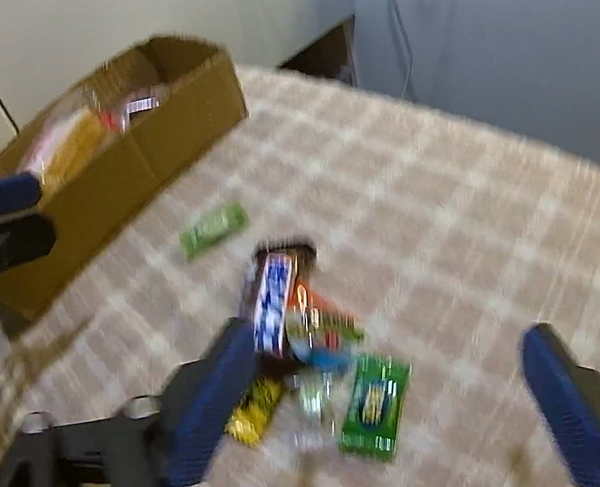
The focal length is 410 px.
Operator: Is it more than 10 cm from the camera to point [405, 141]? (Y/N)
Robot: Y
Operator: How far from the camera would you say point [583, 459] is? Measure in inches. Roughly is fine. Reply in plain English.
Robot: The camera is separated from point [583, 459] by 2 in.
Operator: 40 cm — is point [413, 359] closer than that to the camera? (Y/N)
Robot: Y
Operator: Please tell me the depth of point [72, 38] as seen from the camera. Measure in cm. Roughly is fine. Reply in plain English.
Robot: The camera is separated from point [72, 38] by 38 cm.
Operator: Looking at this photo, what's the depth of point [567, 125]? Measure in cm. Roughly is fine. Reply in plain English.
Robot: In this image, the depth of point [567, 125] is roughly 58 cm.
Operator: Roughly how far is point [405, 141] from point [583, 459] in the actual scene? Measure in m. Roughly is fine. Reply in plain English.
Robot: The actual distance between point [405, 141] and point [583, 459] is close to 0.24 m.
